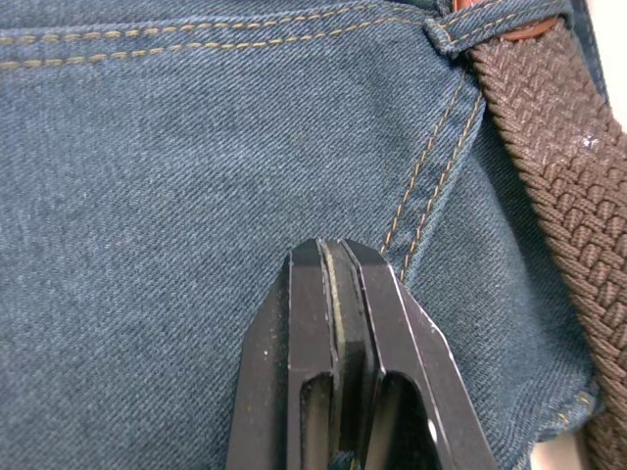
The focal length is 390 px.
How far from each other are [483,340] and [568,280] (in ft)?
0.105

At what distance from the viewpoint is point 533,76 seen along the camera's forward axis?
11.9cm

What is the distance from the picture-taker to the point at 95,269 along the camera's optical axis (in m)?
0.081

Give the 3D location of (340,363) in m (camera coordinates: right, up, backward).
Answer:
(0.005, -0.021, -0.061)

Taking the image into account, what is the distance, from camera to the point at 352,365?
0.062m

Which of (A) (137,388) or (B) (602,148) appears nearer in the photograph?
(A) (137,388)

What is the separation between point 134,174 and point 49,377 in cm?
4.5

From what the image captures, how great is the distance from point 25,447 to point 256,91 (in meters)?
0.092

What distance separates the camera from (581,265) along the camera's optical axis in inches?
4.02

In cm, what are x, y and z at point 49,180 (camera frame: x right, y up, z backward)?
(-5.6, 1.1, -8.3)

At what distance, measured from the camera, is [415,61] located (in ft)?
0.380

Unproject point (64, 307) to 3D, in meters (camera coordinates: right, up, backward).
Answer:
(-0.049, -0.015, -0.077)

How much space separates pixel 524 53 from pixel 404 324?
108mm

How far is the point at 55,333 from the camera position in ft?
0.245

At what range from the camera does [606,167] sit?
109mm

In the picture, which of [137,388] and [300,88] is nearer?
[137,388]

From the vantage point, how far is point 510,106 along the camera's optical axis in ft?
0.372

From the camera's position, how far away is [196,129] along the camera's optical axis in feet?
0.316

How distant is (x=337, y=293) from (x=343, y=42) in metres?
0.079
